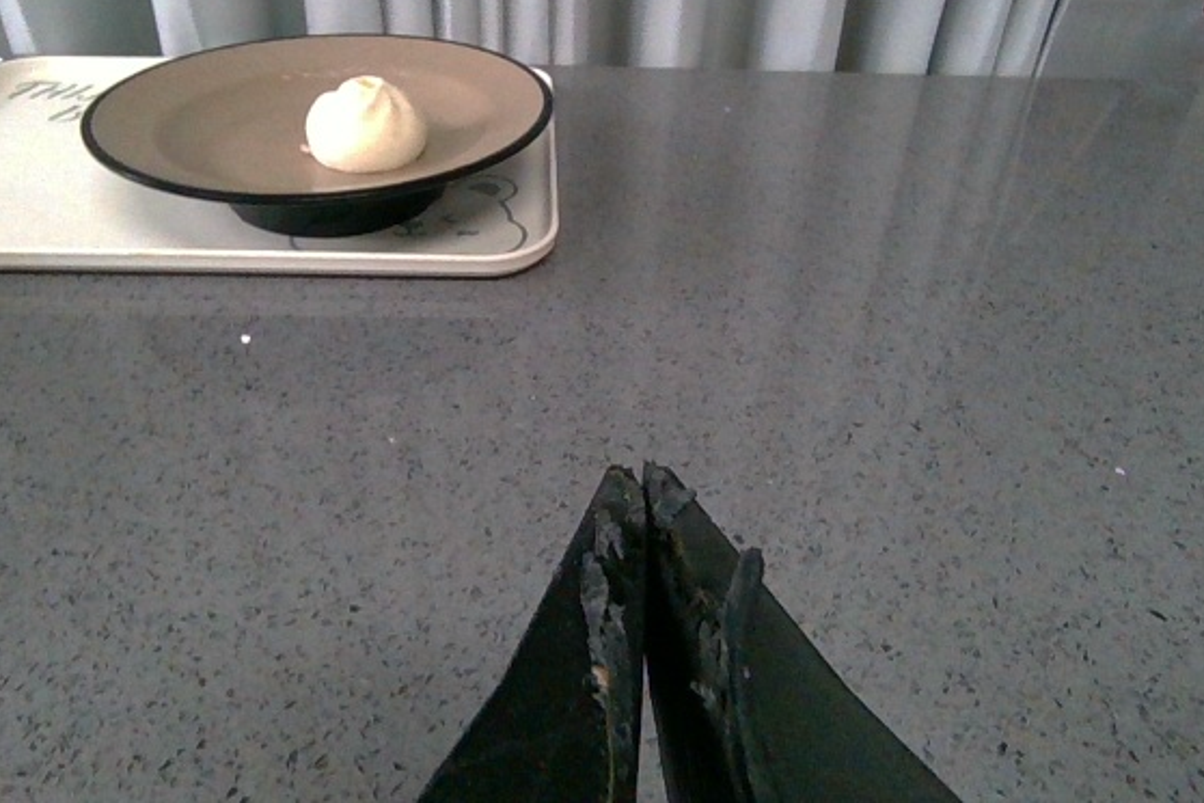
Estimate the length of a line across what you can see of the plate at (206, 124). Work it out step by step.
Real span ≈ 20.6 cm
Edges: (83, 134), (536, 134)
Span in pixels = 536 - 83 = 453 px
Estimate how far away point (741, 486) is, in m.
0.282
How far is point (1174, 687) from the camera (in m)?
0.221
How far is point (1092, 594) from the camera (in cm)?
24.6
